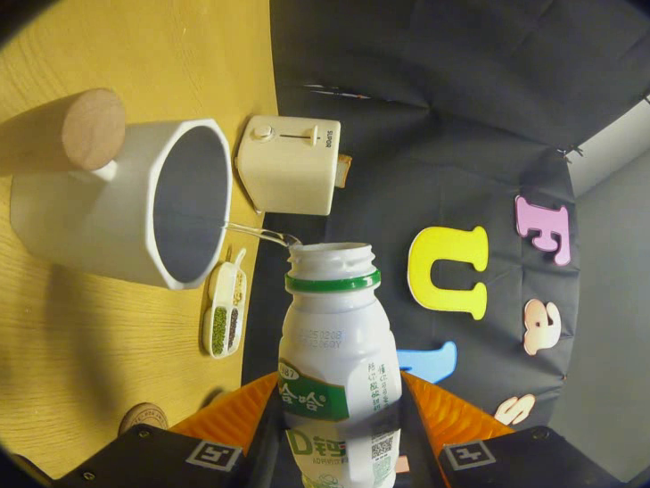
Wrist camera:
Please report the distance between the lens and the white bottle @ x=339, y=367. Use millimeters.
about 96 millimeters
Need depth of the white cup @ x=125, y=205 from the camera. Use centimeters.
about 7.6 centimeters
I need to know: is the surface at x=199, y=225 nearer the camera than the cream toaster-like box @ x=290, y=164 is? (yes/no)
yes
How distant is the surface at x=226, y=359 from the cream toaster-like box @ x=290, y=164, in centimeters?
about 35.3 centimeters
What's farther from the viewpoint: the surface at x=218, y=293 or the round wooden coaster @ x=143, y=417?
the surface at x=218, y=293
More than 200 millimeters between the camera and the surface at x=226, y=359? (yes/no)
yes
